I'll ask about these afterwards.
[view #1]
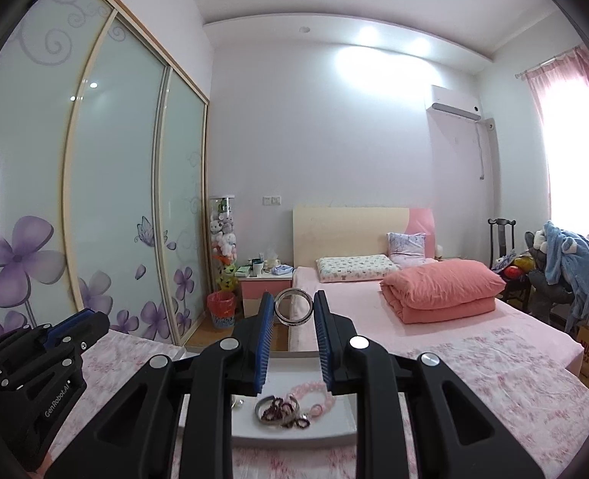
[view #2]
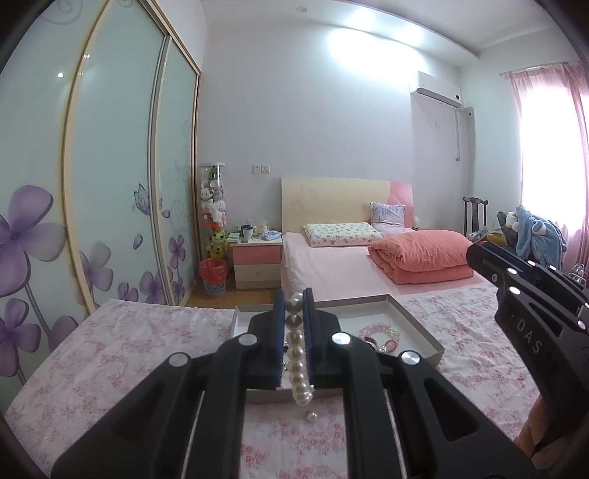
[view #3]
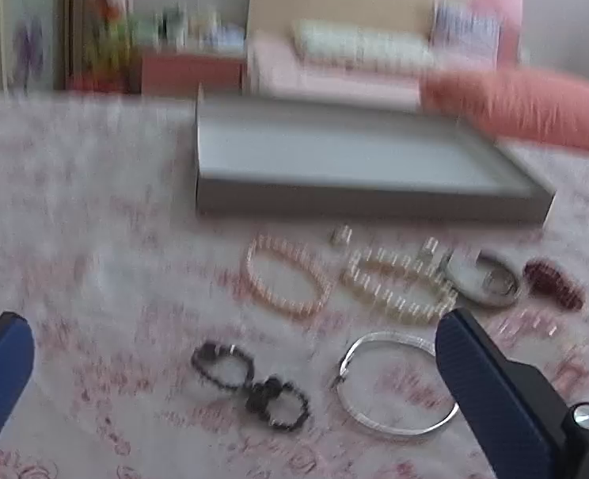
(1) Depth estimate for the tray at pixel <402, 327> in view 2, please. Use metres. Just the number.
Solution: 0.38
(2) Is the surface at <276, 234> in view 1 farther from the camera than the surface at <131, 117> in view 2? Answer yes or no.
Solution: Yes.
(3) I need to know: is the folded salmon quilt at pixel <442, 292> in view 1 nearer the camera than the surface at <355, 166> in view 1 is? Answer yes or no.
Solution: Yes.
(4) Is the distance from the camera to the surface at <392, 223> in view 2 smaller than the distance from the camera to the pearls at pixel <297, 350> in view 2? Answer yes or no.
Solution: No.
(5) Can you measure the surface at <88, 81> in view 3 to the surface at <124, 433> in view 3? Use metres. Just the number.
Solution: 2.08
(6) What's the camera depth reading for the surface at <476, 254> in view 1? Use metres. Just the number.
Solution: 2.28
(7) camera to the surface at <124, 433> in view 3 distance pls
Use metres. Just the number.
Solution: 0.20
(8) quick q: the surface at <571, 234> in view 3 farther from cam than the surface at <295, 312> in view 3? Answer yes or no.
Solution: Yes.
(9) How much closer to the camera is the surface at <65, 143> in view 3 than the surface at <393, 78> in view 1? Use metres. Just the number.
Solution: 1.65
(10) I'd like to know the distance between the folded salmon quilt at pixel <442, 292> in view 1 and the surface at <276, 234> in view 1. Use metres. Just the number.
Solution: 1.62
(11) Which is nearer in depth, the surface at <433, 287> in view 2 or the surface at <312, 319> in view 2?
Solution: surface at <312, 319> in view 2
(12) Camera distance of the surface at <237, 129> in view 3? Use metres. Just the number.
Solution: 0.50
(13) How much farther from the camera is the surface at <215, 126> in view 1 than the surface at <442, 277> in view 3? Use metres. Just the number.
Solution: 1.85
